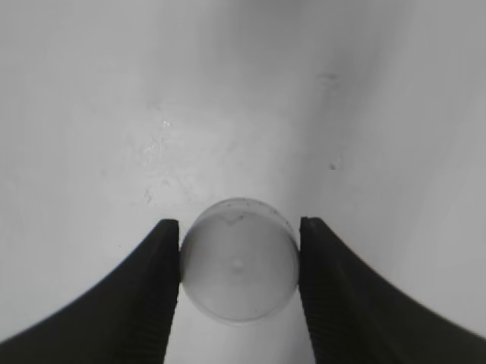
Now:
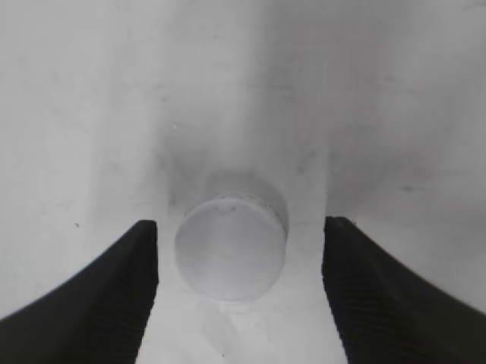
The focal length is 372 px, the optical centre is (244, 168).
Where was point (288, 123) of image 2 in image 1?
[231, 136]
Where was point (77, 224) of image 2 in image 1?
[111, 177]
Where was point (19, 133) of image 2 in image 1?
[81, 125]
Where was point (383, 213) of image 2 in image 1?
[272, 184]
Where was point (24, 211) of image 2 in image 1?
[80, 168]
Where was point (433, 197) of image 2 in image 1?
[297, 178]
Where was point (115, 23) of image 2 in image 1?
[143, 73]
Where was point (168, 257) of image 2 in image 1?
[161, 198]
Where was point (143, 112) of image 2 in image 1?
[155, 122]
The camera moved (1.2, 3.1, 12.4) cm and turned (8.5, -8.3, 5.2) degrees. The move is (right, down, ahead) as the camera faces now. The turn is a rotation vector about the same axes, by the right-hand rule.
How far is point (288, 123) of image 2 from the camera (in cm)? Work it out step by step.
Same point in image 1: (231, 136)
Lens distortion: small
With the camera's turn undone = (231, 136) rotated by (-8.5, 8.3, -5.2) degrees = (285, 190)
Parallax in y = 190 − 123 = 67 px
Pixels from centre = 190 − 168 = 22 px
Depth = (focal length × move down − pixels from centre × move ahead) ÷ parallax = (372 × 3.1 − 22 × 12.4) ÷ 67 = (1153.2 − 272.8) ÷ 67 = 880.4 ÷ 67 = 13.1 cm
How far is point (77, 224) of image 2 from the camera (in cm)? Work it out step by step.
Same point in image 1: (111, 177)
Lens distortion: small
With the camera's turn undone = (111, 177) rotated by (-8.5, 8.3, -5.2) degrees = (171, 241)
Parallax in x = 171 − 77 = 94 px
Pixels from centre = 171 − 244 = -73 px
Depth = (focal length × move right − pixels from centre × move ahead) ÷ parallax = (372 × 1.2 − (-73) × 12.4) ÷ 94 = (446.4 − (-905.2)) ÷ 94 = 1351.6 ÷ 94 = 14.4 cm
